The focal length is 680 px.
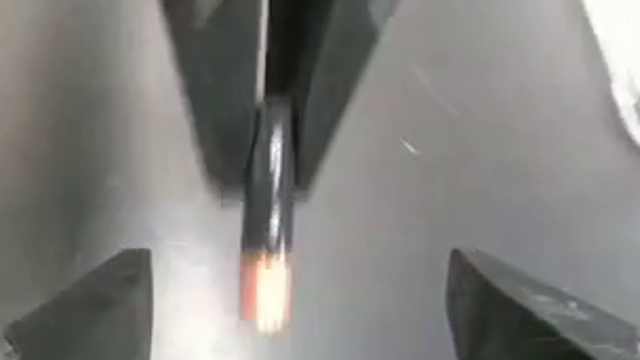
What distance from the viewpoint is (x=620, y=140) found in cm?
37.0

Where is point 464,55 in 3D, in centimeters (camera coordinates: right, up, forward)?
(6.8, 6.1, 34.3)

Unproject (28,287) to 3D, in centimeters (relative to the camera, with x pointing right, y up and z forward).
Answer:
(-10.1, -3.7, 22.6)

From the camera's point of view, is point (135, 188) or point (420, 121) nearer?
point (135, 188)

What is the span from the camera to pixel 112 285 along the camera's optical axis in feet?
0.285

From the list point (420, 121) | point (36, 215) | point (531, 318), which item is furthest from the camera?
point (420, 121)

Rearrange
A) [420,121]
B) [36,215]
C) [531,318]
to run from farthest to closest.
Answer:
[420,121] → [36,215] → [531,318]

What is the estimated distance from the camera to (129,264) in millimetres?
96

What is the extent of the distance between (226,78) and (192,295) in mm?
151

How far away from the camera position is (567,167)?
34.9 centimetres

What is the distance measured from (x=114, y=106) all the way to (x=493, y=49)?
0.193 meters

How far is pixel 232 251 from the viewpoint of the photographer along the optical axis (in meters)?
0.262

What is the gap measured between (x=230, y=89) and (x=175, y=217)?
148 mm

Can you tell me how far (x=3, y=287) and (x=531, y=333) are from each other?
0.193 metres

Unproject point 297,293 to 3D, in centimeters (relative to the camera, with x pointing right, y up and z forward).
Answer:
(-1.0, -4.4, 26.9)

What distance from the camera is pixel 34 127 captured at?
0.243 metres

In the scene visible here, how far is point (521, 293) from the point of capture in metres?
0.091

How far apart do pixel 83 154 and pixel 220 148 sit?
0.473 feet

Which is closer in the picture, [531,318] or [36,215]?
[531,318]

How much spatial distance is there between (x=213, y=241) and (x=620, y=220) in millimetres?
207

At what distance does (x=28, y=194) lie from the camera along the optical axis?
0.234 metres

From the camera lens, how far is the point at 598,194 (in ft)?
1.155
